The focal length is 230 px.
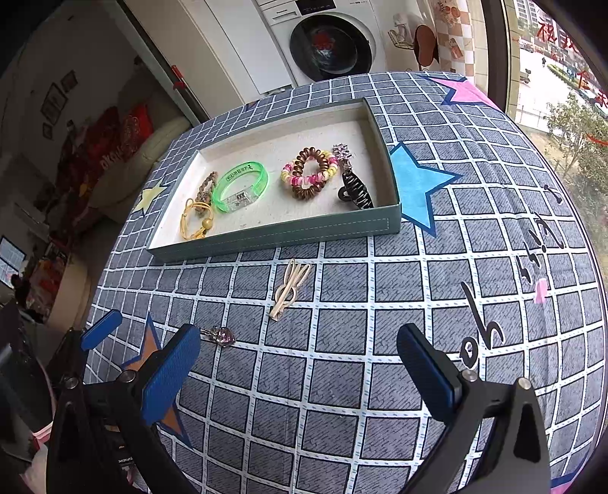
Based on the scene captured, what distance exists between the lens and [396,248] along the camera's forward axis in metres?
0.180

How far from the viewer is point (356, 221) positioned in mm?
177

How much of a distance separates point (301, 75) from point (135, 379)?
158.1cm

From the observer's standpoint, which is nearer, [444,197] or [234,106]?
[444,197]

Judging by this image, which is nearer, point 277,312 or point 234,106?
point 277,312

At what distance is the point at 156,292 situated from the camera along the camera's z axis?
25.8 centimetres

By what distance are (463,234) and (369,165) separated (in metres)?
0.123

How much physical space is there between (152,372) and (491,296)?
21.0 centimetres

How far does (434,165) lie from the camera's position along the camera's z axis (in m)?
0.205

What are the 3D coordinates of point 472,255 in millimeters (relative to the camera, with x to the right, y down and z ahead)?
(141, -3, 151)

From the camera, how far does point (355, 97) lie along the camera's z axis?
32.8 cm

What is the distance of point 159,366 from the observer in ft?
0.230

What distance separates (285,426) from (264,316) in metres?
0.093

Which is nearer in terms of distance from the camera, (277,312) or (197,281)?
(277,312)

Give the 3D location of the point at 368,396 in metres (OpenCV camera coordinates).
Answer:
(0.048, 0.093, 0.135)

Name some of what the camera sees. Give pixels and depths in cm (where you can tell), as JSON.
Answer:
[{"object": "beige clip", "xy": [289, 287], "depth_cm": 19.4}, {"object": "tray", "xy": [285, 233], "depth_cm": 20.1}, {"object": "heart clip", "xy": [223, 336], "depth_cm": 19.1}, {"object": "green bangle", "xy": [239, 186]}]

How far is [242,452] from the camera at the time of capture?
0.139m

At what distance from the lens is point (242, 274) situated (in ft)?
0.724
